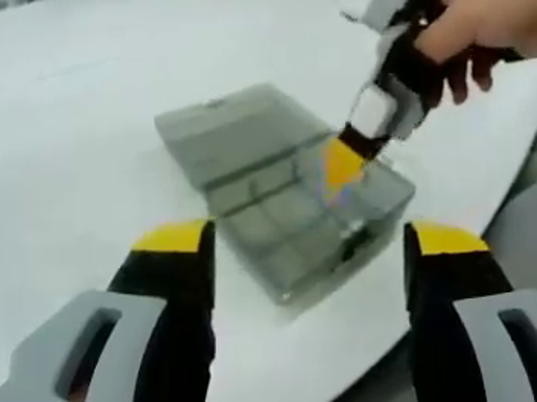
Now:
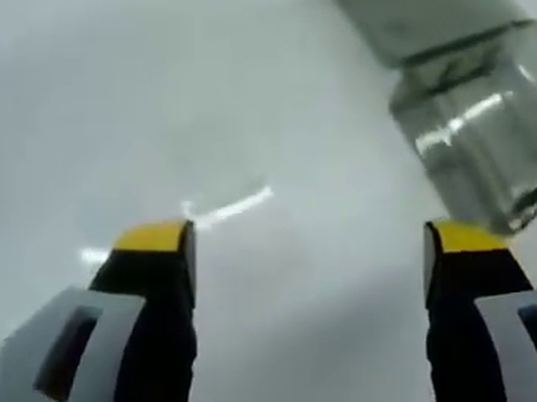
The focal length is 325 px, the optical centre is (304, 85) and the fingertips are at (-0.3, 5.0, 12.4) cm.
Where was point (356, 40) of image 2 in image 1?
[182, 179]
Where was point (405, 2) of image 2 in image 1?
[219, 143]
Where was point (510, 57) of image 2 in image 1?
[314, 165]
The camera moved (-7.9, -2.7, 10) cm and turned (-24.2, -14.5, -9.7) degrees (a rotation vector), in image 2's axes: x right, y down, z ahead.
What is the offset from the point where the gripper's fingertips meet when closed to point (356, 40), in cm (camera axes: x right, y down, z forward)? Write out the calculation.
Match in image 1: (182, 179)
Lens distortion: too large to triangulate
Depth by eye ~ 25.1 cm
Right of the camera ~ 4.1 cm
Down from the camera ~ -3.6 cm
Offset = (right, down, depth) - fingertips = (4.1, -3.6, 25.1) - (-0.3, 5.0, 12.4) = (4.4, -8.6, 12.7) cm
If I closed now, would that point be between the fingertips? no
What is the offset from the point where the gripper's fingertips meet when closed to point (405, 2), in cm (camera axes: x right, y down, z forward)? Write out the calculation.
Match in image 1: (219, 143)
Lens distortion: too large to triangulate
Depth by eye ~ 24.0 cm
Right of the camera ~ 7.9 cm
Down from the camera ~ -6.5 cm
Offset = (right, down, depth) - fingertips = (7.9, -6.5, 24.0) - (-0.3, 5.0, 12.4) = (8.2, -11.5, 11.6) cm
If I closed now, would that point be between the fingertips? no
